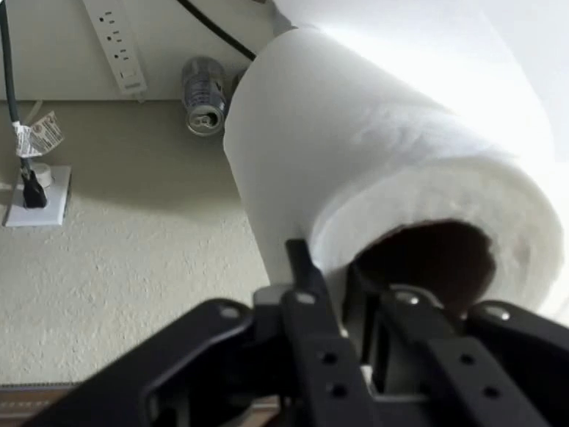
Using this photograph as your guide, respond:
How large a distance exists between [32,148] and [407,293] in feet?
1.888

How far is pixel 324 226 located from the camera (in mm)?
151

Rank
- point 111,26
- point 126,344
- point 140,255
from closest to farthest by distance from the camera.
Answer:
point 126,344
point 140,255
point 111,26

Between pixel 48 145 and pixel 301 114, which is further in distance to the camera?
pixel 48 145

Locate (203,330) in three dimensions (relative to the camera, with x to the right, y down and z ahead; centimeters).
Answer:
(-1.7, 2.4, 11.1)

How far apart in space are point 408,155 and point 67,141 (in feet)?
2.190

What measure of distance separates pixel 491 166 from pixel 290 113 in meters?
0.068

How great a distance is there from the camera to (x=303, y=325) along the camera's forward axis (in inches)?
4.48

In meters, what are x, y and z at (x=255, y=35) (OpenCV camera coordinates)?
(-0.042, -0.252, 0.765)

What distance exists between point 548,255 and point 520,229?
0.012 m

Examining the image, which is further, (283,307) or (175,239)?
(175,239)

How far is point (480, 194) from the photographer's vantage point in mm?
151

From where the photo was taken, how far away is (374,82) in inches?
7.06

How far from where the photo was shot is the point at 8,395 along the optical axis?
1.589 ft

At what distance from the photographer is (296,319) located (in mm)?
118

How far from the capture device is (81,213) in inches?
25.33

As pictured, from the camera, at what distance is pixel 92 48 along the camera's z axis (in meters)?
0.710

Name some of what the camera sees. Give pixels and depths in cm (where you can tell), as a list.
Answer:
- hollow core (429, 263): 17.7 cm
- loose sheet (412, 16)
